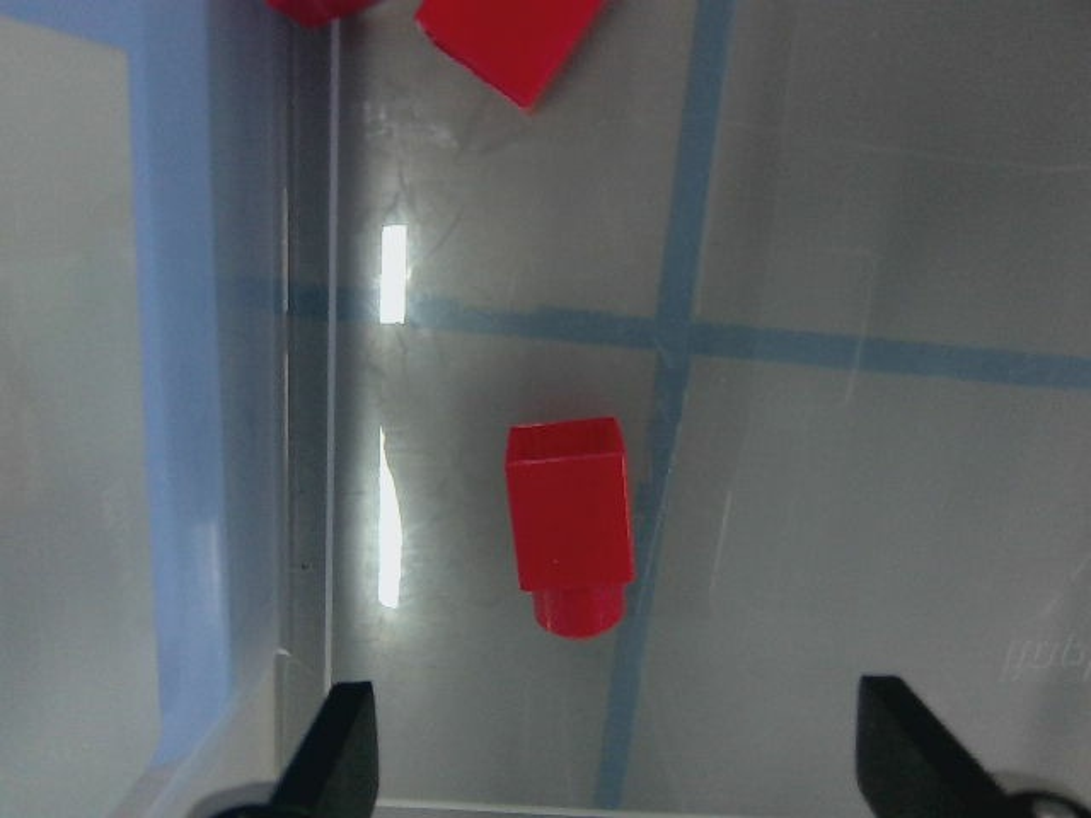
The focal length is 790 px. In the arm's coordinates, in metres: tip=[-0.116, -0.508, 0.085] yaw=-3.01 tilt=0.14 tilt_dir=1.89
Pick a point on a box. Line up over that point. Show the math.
Box: at (573, 517)
Where the gripper would land: (594, 589)
Gap right in the picture ≈ -0.005 m
Gap up in the picture ≈ 0.020 m
Picture right, in the arm's axes = (cos(yaw), sin(yaw)) = (cos(-3.01), sin(-3.01)) = (-0.991, -0.131)
Picture up, in the arm's axes = (-sin(yaw), cos(yaw)) = (0.131, -0.991)
Move = gap right * picture right + gap up * picture up = -0.005 * (-0.991, -0.131) + 0.020 * (0.131, -0.991) = (0.008, -0.019) m
New position = tip + move = (-0.116, -0.508) + (0.008, -0.019) = (-0.108, -0.527) m
Length of the move = sqrt(0.008^2 + (-0.019)^2) = 0.021 m
Lined up already (within 0.02 m)? 0.021 >= 0.02, so no
